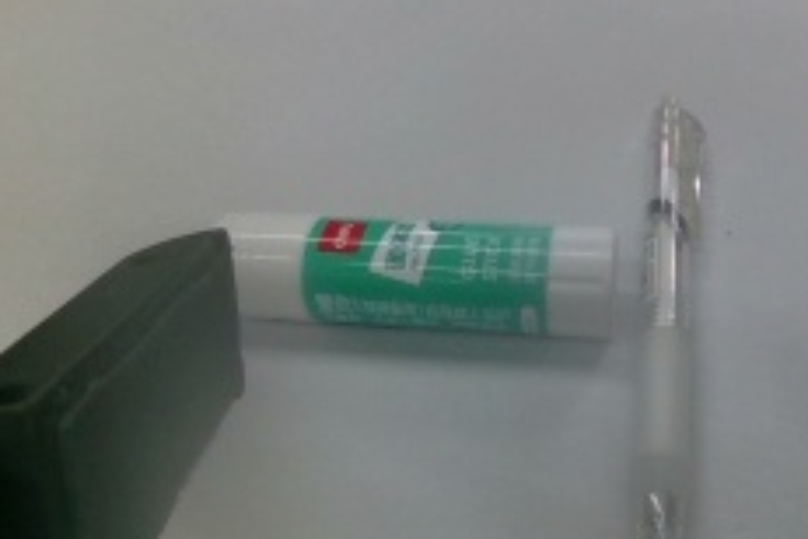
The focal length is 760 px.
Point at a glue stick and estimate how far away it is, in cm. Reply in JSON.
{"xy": [417, 271], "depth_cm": 17.0}
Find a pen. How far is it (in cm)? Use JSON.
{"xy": [669, 330], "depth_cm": 17.6}
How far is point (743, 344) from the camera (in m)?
0.172
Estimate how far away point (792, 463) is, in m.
0.150
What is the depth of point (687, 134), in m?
0.231
